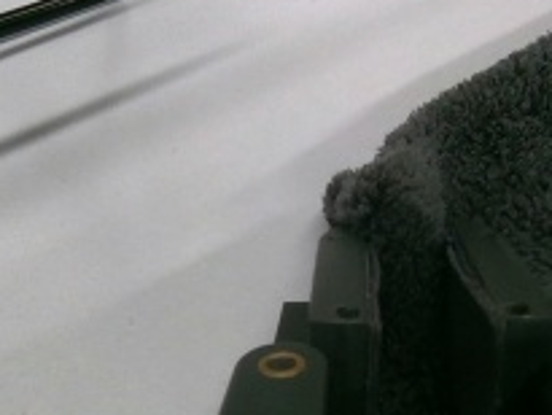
The camera sees pixel x=4, y=249 at a depth of 4.6 inches.
The camera's distance to pixel x=265, y=49 comes out to 5.6 inches.
Pixel x=405, y=181 lies at roughly 3.7 inches from the camera.
